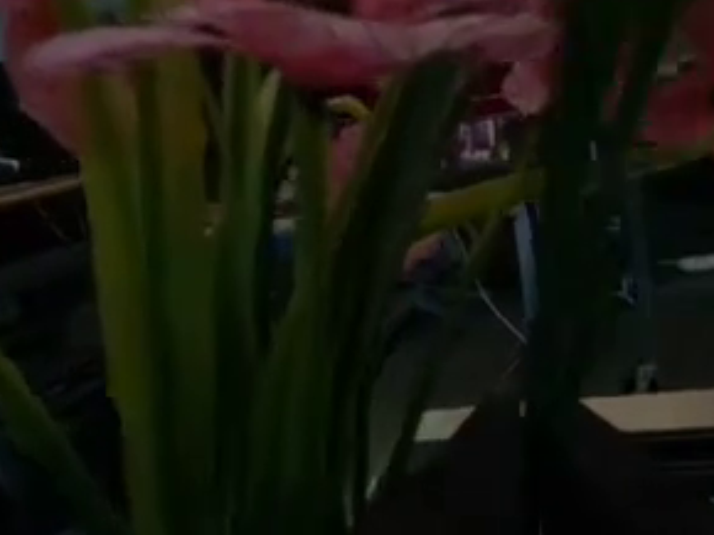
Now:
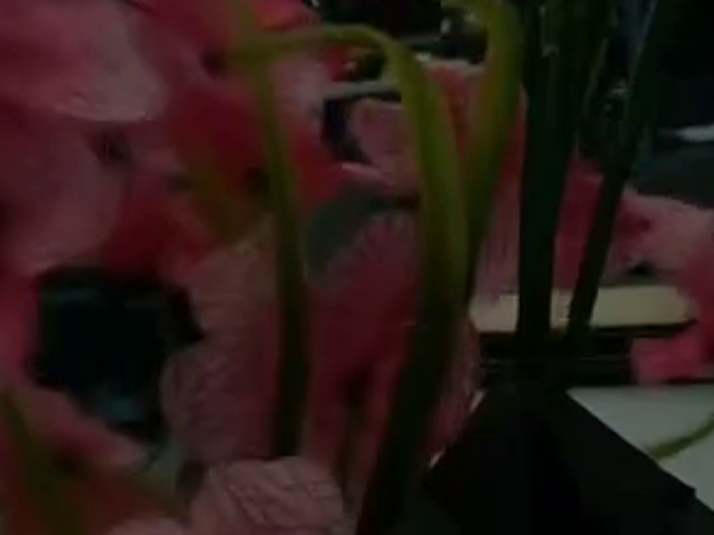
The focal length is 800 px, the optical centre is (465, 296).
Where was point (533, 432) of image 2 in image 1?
on the gripper
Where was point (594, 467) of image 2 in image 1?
on the gripper
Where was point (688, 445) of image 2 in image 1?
out of view
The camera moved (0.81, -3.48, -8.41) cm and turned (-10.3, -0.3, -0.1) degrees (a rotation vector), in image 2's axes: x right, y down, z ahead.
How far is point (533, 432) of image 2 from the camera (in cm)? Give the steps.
Same point in image 1: it moves with the camera, so can't triangulate
Estimated depth: about 9.1 cm
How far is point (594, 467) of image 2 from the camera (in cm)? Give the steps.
Same point in image 1: it moves with the camera, so can't triangulate
Estimated depth: about 8.1 cm
